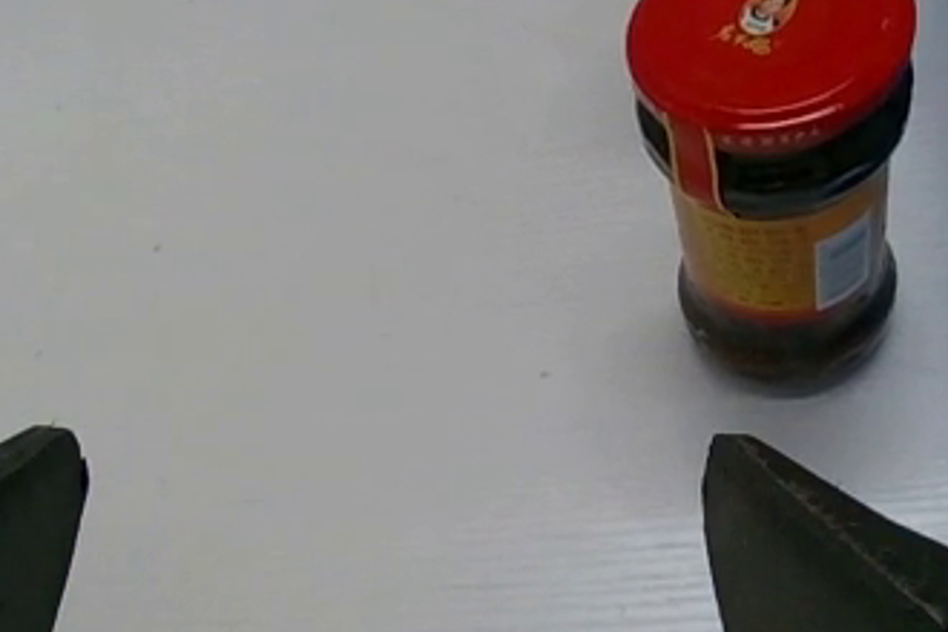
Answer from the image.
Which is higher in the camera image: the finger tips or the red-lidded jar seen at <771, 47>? the red-lidded jar seen at <771, 47>
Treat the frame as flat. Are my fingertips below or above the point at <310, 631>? above
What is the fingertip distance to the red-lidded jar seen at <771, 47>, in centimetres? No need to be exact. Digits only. 16
